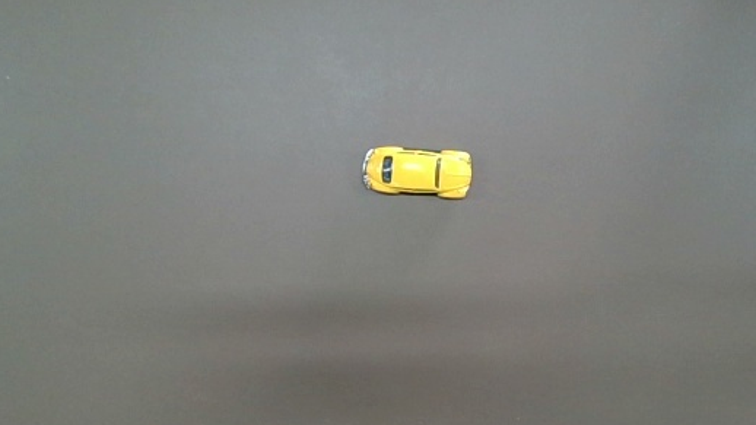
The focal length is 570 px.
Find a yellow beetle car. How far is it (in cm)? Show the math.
Pixel: (391, 171)
Edge pixels: (362, 168), (470, 175)
Size in pixels = √((470 - 362)² + (175 - 168)²) = 108 px
Physical size ≈ 10.8 cm
Depth = focal length × physical size / size in pixels = 570 × 10.8 / 108 = 57.0 cm
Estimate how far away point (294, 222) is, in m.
0.588
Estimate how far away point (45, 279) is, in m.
0.585
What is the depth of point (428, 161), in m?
0.557
